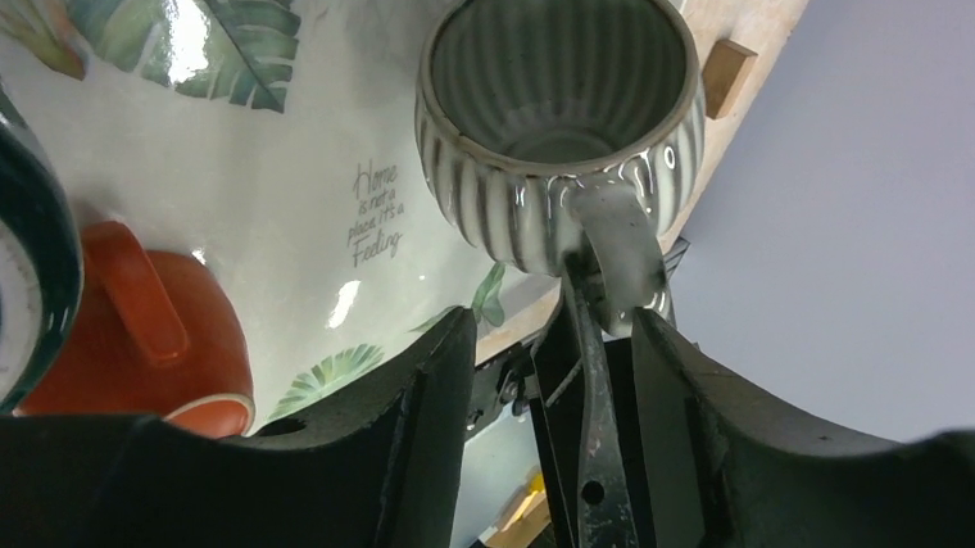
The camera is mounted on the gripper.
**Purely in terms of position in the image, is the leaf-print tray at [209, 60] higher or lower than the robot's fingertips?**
higher

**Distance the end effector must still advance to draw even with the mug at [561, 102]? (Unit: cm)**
10.1 cm

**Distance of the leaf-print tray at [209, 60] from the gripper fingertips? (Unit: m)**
0.126 m

